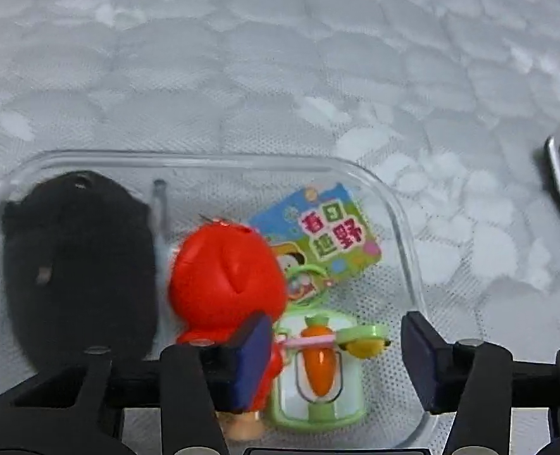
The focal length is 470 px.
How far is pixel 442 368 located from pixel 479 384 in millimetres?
20

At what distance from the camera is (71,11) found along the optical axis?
0.292m

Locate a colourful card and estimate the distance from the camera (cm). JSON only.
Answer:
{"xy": [328, 238], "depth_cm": 21.9}

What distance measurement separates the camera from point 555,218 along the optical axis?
0.322 m

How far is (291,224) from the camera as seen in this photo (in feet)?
0.725

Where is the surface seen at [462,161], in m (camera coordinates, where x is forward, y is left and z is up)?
(0.321, -0.130, 0.047)

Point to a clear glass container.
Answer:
[401,226]

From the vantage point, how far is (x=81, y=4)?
0.297 metres

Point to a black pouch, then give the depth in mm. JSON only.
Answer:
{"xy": [81, 270], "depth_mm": 157}

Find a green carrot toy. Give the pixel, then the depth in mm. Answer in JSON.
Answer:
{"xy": [319, 374], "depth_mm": 202}

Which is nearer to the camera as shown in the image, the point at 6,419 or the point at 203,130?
the point at 6,419

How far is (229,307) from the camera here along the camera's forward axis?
18.2 centimetres

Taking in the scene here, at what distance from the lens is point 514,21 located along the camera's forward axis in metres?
0.441

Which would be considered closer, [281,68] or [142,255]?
[142,255]

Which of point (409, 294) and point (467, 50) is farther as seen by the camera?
point (467, 50)

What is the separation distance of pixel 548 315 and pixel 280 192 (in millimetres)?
198

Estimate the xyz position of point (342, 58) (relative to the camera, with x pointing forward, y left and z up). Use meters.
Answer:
(0.336, -0.045, 0.126)

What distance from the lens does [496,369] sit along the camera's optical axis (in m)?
0.091

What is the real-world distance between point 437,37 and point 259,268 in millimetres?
306

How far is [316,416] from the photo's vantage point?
197 millimetres

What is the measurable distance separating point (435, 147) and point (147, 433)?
259 millimetres
